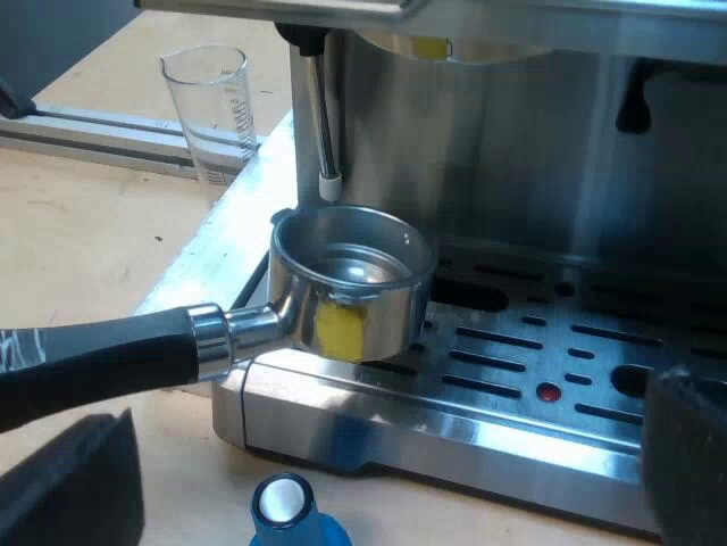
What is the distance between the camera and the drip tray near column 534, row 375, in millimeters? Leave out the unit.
323
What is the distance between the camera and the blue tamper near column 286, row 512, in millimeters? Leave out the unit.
268
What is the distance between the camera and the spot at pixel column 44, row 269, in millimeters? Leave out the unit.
478
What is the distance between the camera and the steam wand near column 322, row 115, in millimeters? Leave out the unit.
355
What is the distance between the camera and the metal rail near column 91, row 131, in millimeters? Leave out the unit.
547
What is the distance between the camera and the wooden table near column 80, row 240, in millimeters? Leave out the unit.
497
